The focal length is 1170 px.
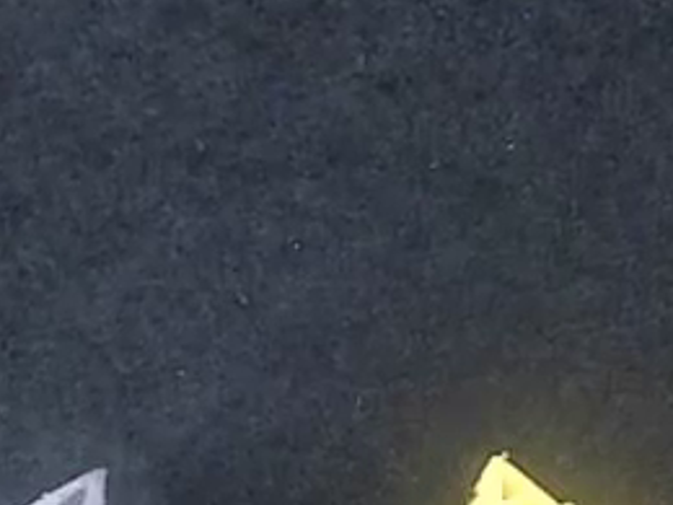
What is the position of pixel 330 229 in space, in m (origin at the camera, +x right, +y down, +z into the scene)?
(-0.001, -0.003, 0.161)

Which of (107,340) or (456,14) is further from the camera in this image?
(456,14)

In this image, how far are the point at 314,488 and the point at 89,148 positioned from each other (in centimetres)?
5.3

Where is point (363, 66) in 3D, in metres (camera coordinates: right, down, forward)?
(0.004, -0.026, 0.167)

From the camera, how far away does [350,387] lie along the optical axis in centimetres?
15.8

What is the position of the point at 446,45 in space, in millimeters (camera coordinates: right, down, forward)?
(16, -29, 173)

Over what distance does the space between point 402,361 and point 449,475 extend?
0.055 feet

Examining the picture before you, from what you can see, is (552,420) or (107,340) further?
(552,420)

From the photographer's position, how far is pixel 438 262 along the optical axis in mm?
166

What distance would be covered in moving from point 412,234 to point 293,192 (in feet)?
0.059

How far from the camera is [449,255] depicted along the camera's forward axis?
6.57 inches

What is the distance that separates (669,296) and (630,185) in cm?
1.7

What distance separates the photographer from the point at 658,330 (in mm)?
177

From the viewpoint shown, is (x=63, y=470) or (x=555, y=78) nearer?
(x=63, y=470)

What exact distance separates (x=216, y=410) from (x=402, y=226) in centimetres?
3.7

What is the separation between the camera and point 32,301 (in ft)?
0.478

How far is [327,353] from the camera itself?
15.8cm

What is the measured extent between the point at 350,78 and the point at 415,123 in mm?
11

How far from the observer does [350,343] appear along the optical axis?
0.159 metres

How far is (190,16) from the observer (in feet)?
0.524

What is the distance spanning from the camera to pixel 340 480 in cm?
15.5
